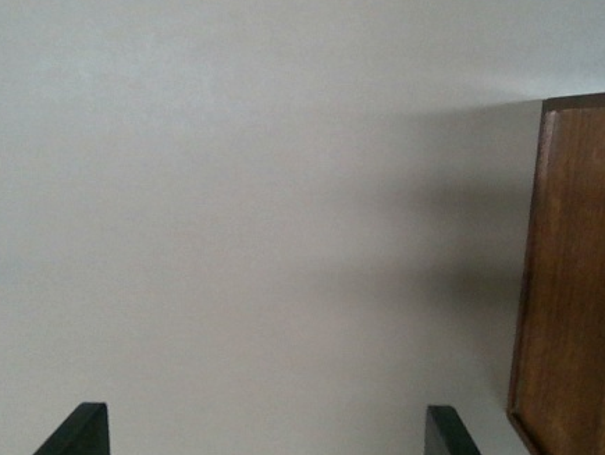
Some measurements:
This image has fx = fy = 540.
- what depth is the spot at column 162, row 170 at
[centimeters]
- It's roughly 56.6 centimeters from the lens.
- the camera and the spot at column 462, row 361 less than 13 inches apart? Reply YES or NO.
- NO
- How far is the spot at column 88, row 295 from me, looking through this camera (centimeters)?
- Maybe 59.3 centimeters.
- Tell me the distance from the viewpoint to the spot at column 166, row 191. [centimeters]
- Somewhere near 57.0 centimeters.
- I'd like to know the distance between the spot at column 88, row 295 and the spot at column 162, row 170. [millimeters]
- My estimate is 164 millimeters.
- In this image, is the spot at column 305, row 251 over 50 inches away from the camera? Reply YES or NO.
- NO
